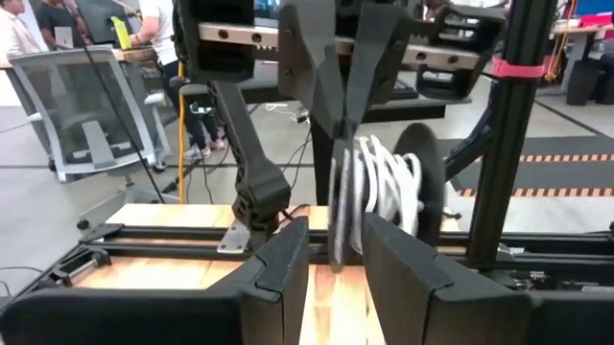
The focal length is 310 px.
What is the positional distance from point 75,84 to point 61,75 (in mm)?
73

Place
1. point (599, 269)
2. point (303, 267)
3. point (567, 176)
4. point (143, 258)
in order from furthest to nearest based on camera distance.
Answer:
point (567, 176), point (143, 258), point (599, 269), point (303, 267)

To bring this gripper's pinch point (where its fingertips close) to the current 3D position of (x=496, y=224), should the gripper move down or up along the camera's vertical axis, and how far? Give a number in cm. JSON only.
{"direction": "down", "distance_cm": 5.4}

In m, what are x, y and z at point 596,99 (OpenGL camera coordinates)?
(3.100, 0.827, -3.324)

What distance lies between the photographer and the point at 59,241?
1.95 m

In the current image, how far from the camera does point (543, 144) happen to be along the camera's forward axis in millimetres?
2555

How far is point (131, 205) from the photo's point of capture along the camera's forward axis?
75.5cm

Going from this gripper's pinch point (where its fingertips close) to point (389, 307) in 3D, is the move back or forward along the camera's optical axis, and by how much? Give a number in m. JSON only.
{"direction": "back", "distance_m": 0.032}

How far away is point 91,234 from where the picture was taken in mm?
630

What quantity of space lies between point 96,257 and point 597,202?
247.2 cm

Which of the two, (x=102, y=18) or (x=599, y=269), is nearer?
(x=599, y=269)

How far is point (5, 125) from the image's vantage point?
12.602ft

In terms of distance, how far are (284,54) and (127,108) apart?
78.41 inches

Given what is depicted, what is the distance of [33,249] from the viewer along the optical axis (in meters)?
1.89

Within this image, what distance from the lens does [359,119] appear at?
0.13 metres

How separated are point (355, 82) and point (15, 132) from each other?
17.137ft

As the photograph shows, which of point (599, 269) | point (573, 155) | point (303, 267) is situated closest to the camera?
point (303, 267)

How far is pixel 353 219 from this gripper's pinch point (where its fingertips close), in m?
0.01

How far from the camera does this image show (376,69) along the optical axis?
154 millimetres

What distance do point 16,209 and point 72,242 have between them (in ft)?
2.89

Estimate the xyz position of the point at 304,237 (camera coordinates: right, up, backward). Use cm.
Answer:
(-0.1, -1.7, -8.4)

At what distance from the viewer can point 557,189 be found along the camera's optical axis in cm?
197.1

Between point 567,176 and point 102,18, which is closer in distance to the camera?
point 567,176

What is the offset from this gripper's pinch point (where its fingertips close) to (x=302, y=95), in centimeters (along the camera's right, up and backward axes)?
(-1.4, 6.4, -6.5)

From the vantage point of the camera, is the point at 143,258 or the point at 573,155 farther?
the point at 573,155

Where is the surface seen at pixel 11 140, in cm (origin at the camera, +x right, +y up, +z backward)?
(-347.4, 41.2, -359.1)

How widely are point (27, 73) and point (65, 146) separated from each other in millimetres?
411
